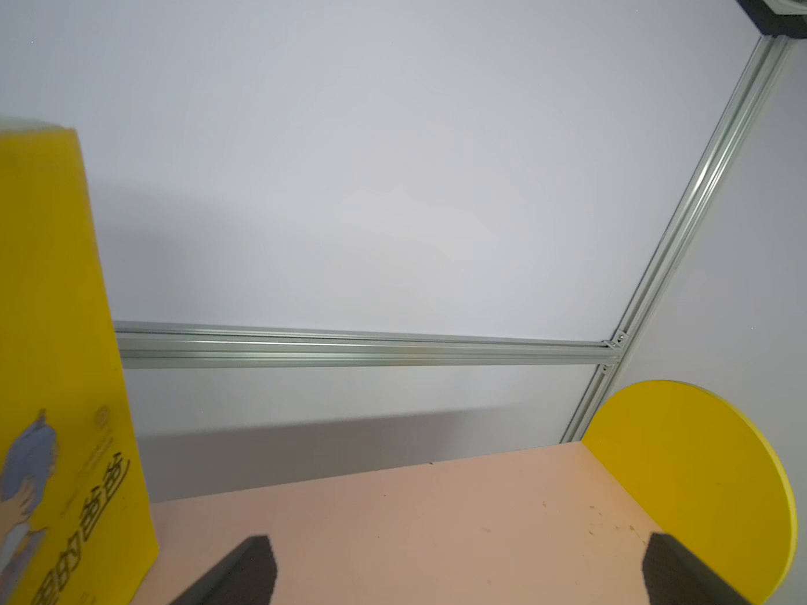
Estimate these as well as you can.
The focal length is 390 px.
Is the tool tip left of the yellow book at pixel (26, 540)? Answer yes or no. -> No
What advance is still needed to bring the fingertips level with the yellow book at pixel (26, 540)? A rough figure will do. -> 2 centimeters
